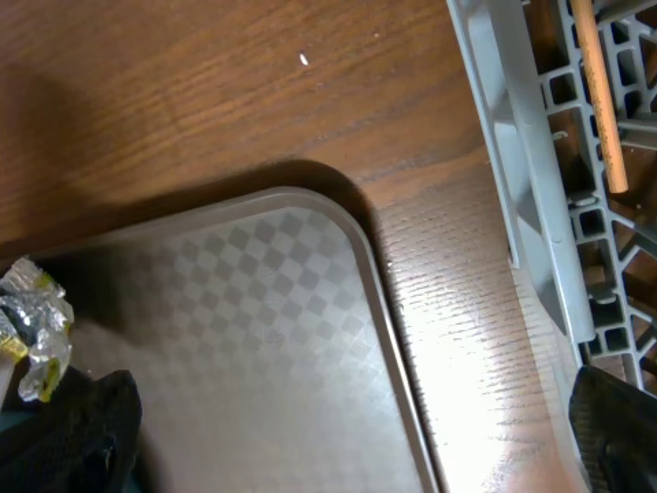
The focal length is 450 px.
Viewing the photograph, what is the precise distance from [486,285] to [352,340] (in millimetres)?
89

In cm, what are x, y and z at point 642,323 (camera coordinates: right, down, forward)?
(16.7, 4.1, 22.8)

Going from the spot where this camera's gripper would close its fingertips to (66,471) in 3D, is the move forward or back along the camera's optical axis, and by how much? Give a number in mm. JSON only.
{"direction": "back", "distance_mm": 19}

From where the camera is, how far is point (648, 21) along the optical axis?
198 mm

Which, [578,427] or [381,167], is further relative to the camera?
[381,167]

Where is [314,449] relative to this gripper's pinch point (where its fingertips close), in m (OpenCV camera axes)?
(-0.013, 0.110, 0.221)

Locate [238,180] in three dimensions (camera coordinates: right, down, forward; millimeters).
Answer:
(-54, -40, 269)

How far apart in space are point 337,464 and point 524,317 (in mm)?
169

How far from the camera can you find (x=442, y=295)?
262 mm

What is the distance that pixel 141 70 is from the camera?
263 mm

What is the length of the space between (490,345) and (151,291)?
0.224m

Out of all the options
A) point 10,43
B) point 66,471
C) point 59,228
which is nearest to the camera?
point 66,471

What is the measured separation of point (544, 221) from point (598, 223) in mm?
99

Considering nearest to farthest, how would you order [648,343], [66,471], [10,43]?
[66,471]
[648,343]
[10,43]

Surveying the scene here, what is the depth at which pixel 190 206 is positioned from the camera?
28.2cm

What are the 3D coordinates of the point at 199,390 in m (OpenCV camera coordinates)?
(-0.093, 0.104, 0.323)

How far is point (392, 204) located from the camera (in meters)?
0.253

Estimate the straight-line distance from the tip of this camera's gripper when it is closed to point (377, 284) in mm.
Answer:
171

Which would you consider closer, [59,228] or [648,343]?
[648,343]

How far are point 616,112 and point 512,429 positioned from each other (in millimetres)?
197

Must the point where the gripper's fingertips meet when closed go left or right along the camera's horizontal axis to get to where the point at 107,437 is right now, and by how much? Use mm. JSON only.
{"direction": "left", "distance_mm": 45}

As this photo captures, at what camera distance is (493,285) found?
0.833 ft

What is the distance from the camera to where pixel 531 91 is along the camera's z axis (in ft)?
0.435

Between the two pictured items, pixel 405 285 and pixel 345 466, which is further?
pixel 345 466

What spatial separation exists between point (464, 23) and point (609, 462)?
0.554 feet

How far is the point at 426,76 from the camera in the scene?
228 millimetres

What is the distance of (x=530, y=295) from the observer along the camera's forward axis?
25.0 cm
